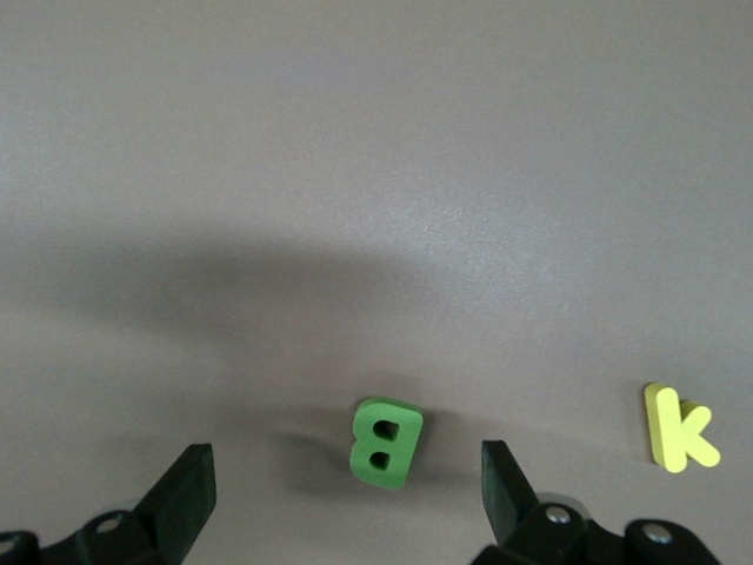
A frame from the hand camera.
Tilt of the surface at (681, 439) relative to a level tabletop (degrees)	1°
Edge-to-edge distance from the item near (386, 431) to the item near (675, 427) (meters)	0.087m
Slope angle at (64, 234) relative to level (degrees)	0°
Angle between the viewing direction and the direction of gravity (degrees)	3°
